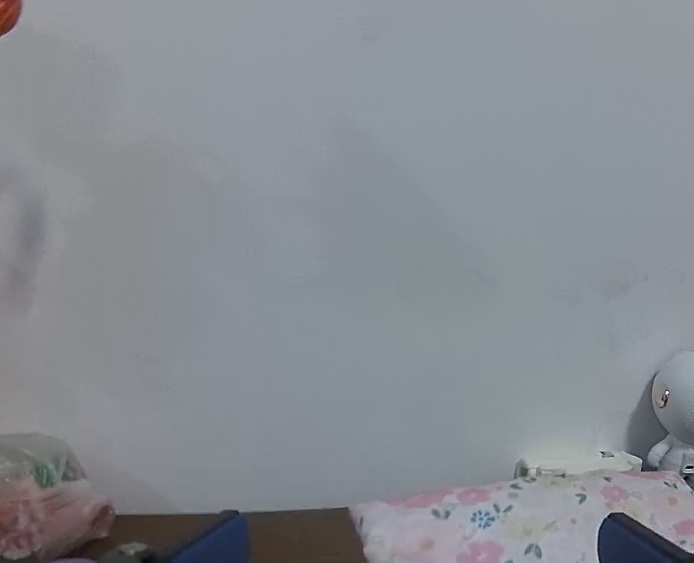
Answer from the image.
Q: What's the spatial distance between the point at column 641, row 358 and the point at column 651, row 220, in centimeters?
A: Estimated: 12 cm.
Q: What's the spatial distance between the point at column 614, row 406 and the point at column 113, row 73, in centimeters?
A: Estimated: 49 cm.
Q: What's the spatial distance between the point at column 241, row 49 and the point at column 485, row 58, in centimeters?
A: Estimated: 18 cm.
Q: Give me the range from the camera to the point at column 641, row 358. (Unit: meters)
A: The depth is 0.42 m.
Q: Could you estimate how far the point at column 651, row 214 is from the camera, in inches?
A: Its depth is about 16 in.
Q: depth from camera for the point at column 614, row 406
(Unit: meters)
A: Around 0.42 m.
